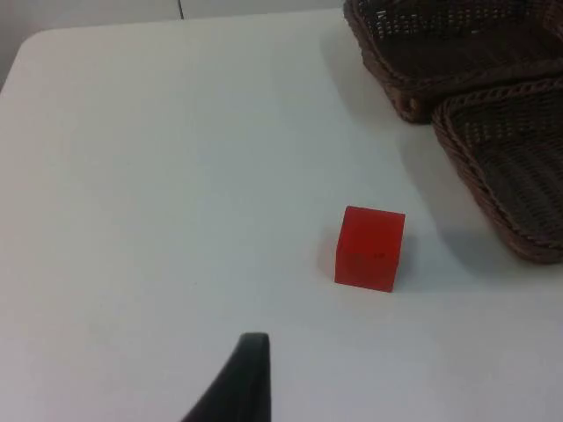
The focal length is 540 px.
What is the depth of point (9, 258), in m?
0.492
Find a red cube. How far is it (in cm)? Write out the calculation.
Position in the image: (369, 247)
Edge pixels: (362, 288), (375, 209)
Size in pixels = √((375 - 362)² + (288 - 209)²) = 80 px
True size ≈ 6.7 cm
Depth = focal length × true size / size in pixels = 540 × 6.7 / 80 = 45.2 cm
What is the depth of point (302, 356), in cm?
42.0
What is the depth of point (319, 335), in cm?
43.1
